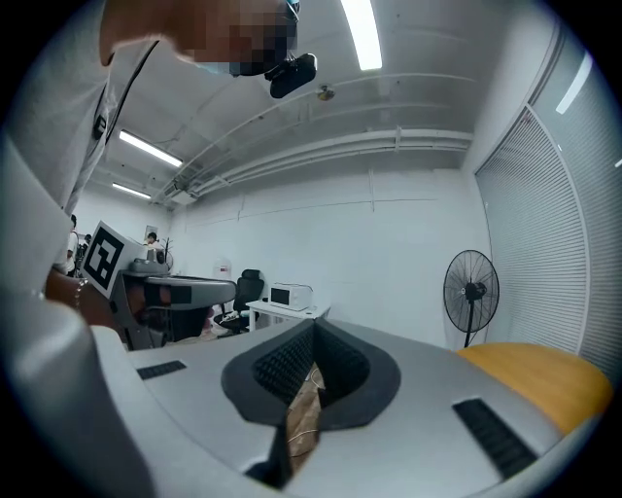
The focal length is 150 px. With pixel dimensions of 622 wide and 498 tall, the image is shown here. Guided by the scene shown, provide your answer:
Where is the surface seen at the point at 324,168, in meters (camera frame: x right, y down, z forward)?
(0.197, -1.315, 2.279)

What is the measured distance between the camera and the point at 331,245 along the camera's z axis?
6.689ft

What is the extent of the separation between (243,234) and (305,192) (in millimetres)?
1468

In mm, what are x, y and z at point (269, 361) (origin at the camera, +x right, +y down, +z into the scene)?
(-23, 61, 66)

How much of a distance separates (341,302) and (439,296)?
1.256 m

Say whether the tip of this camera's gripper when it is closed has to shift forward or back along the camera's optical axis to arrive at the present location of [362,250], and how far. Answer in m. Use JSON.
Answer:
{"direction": "forward", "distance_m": 1.763}

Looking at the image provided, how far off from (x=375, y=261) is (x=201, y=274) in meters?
3.891

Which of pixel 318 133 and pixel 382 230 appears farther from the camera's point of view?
pixel 318 133

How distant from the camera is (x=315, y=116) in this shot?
1.741m

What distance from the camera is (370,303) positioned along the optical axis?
5.703 ft

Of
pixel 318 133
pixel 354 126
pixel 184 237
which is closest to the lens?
pixel 354 126

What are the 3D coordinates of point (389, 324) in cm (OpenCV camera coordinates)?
(96.6, 96.2, 161.0)

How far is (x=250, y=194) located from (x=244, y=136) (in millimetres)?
1236

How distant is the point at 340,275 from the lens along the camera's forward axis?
6.349 feet

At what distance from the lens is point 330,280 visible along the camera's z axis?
6.485 feet

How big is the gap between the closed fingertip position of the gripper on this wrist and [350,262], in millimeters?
1883

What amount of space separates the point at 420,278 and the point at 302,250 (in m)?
1.634

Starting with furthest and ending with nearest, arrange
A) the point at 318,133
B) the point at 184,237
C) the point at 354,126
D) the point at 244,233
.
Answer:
the point at 184,237 > the point at 244,233 > the point at 318,133 > the point at 354,126

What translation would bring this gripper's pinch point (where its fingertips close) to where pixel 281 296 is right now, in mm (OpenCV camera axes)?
(-355, 514, 1556)

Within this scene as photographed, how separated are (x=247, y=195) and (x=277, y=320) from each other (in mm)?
2503

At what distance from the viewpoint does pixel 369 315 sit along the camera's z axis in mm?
1719

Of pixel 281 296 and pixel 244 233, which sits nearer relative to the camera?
pixel 281 296

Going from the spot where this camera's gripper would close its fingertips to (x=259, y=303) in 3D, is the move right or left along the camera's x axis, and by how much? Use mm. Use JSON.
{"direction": "left", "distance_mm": 665}

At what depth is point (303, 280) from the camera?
2.128 metres

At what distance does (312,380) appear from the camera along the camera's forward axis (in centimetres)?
132.5

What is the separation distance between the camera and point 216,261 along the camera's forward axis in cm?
262.5

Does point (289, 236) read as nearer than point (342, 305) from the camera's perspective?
No
